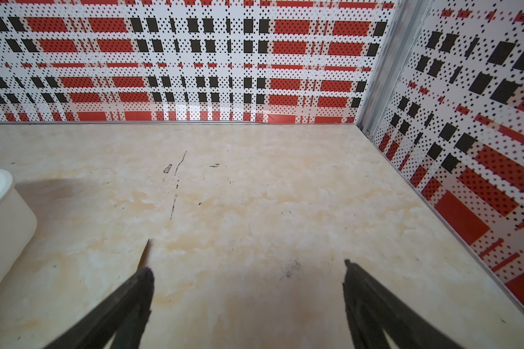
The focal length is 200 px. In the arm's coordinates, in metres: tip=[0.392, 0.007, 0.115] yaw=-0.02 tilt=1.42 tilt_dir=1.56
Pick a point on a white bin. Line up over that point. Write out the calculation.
White bin: pixel (14, 220)
Where the gripper would land: below the picture
Gap right in the picture ~ -0.229 m
Gap up in the picture ~ 0.084 m
Picture right, in the arm's axes = (cos(yaw), sin(yaw)) = (cos(-0.02), sin(-0.02)) = (1.000, -0.020)
Picture up, in the arm's axes = (-sin(yaw), cos(yaw)) = (0.020, 1.000)
Move = gap right * picture right + gap up * picture up = -0.229 * (1.000, -0.020) + 0.084 * (0.020, 1.000) = (-0.227, 0.089) m
Goal = tip + move = (0.392, 0.007) + (-0.227, 0.089) = (0.165, 0.096) m
Length of the move = sqrt((-0.227)**2 + 0.089**2) = 0.244 m
Lined up already (within 0.02 m)? 0.244 >= 0.02, so no
